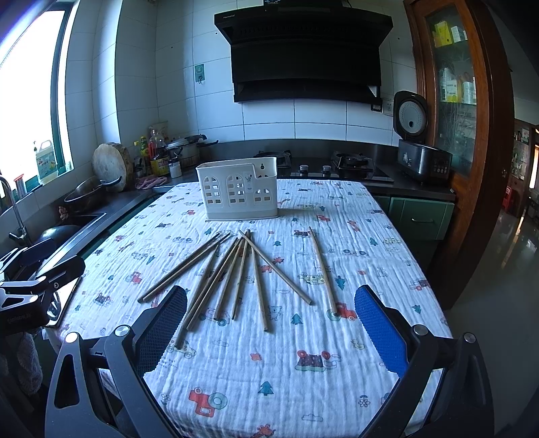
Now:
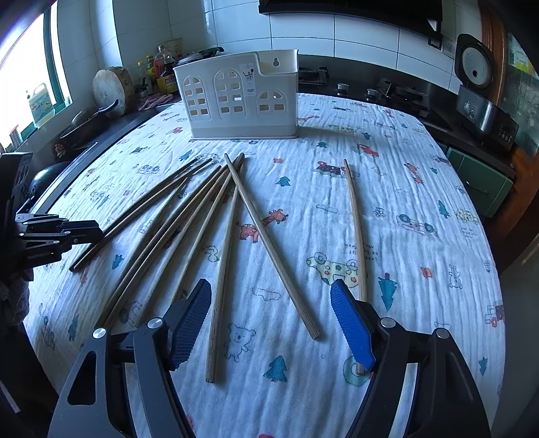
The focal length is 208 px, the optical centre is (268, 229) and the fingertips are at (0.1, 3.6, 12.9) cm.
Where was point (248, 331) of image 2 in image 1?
[278, 307]
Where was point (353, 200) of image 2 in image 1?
[316, 247]
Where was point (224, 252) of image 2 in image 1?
[256, 278]
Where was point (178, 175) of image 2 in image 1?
[210, 244]
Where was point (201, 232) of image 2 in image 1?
[241, 272]
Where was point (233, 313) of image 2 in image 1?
[269, 302]
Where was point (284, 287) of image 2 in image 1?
[290, 288]
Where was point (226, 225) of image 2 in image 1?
[253, 267]
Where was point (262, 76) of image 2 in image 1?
[257, 179]
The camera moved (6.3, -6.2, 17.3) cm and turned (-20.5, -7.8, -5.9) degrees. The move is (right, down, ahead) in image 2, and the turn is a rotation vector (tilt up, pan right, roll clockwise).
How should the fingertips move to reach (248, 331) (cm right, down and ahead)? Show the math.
In image 1: (278, 307)
Lens distortion: small
With the camera's turn undone = (278, 307) rotated by (20.5, 7.8, 5.9) degrees = (301, 232)
Parallax in y = 232 - 331 = -99 px
Pixels from centre = 232 - 229 = 3 px
Depth = (focal length * move down - pixels from centre * move ahead) / parallax = (208 * (-6.2) - 3 * 17.3) / (-99) = (-1289.6 - 51.9) / (-99) = -1341.5 / (-99) = 13.6 cm
Right of the camera: about -1.5 cm
Down from the camera: about 7.3 cm
From the fingertips = (right, down, depth) - fingertips = (-1.5, 7.3, 13.6) - (0.1, 3.6, 12.9) = (-1.6, 3.7, 0.7) cm
Between the fingers? no
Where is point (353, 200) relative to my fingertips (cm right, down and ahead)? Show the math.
In image 1: (316, 247)
Lens distortion: too large to triangulate
Depth: about 19.8 cm
Right of the camera: about 8.6 cm
Down from the camera: about -2.9 cm
From the fingertips = (right, down, depth) - fingertips = (8.6, -2.9, 19.8) - (0.1, 3.6, 12.9) = (8.5, -6.5, 6.9) cm
Between the fingers? no
